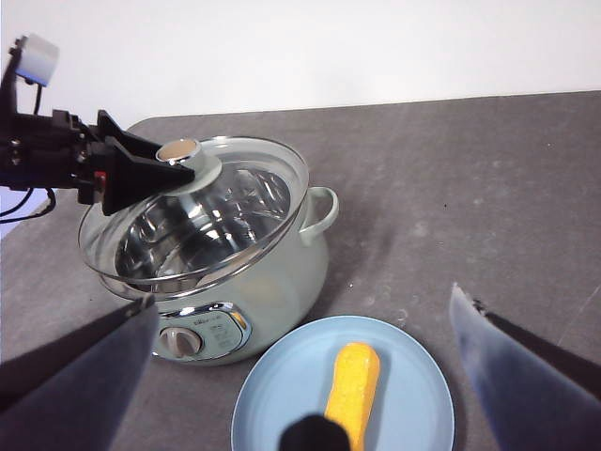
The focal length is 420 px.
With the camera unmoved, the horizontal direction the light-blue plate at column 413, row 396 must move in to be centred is left.
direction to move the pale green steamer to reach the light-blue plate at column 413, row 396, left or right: right
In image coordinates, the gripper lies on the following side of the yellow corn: left.
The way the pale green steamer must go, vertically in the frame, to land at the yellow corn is down.
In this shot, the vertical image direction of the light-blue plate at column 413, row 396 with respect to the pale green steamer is down.
